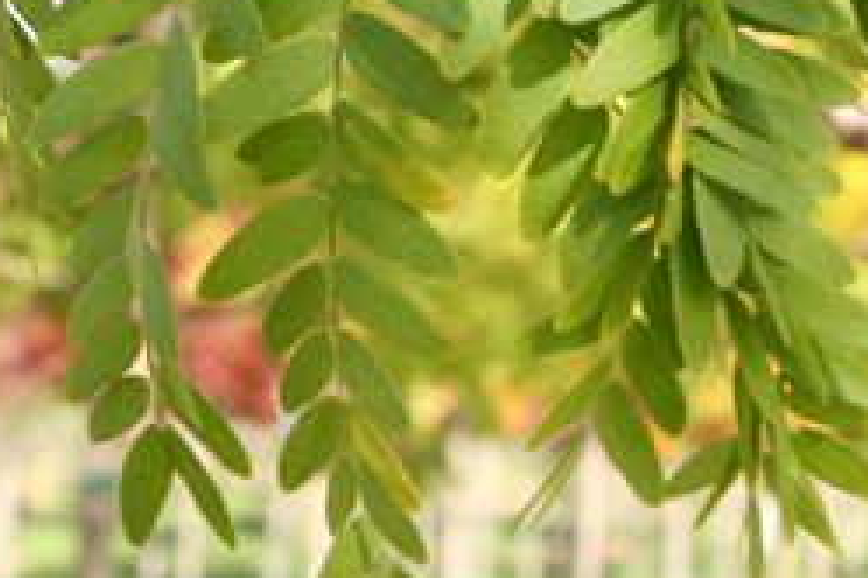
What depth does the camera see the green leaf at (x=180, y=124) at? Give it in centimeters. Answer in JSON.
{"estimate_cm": 71}
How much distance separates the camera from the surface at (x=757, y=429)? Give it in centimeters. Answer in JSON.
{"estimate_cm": 71}
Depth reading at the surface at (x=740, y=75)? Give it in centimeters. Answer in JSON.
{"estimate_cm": 71}
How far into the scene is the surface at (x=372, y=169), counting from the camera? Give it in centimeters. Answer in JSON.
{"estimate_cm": 71}
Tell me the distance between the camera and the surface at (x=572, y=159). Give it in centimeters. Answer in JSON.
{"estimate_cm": 71}
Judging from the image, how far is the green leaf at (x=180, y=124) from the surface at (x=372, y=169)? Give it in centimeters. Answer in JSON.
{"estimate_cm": 3}
